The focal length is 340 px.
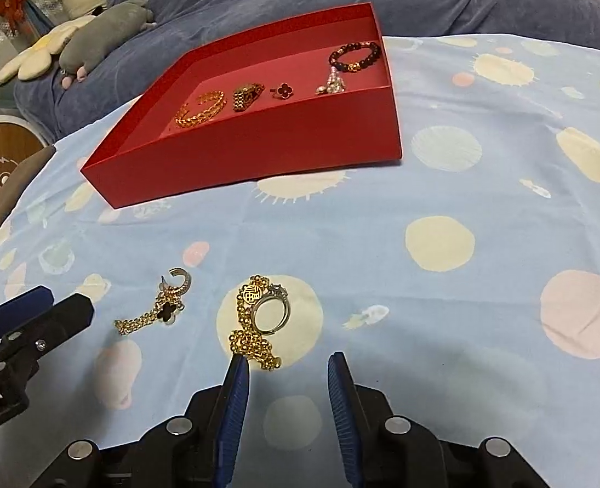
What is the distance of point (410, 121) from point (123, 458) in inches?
9.60

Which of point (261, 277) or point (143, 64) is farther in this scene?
point (143, 64)

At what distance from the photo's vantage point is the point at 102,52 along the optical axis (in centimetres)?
92.8

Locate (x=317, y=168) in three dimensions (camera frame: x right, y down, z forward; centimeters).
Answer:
(1.1, -4.8, 21.2)

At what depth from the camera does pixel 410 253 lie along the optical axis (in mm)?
155

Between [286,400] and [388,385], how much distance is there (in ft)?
0.136

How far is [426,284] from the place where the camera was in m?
0.142

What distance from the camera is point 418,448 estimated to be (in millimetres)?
65

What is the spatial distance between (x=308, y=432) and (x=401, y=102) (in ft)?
0.759

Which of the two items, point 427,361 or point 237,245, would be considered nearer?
point 427,361

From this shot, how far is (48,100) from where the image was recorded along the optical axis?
93.6 centimetres

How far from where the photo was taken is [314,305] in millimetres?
152

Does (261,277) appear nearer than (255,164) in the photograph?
Yes

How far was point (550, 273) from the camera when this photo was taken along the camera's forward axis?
12.5 cm

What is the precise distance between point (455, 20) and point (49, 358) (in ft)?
2.931

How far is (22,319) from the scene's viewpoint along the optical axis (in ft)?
0.506

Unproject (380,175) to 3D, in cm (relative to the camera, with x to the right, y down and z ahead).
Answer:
(4.8, -4.1, 19.4)

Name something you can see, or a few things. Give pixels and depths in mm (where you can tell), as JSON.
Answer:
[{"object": "ear cuff", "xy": [185, 281], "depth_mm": 183}, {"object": "silver ring", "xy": [266, 308]}, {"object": "gold bead chain", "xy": [253, 334]}, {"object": "red box", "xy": [263, 147], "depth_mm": 198}]
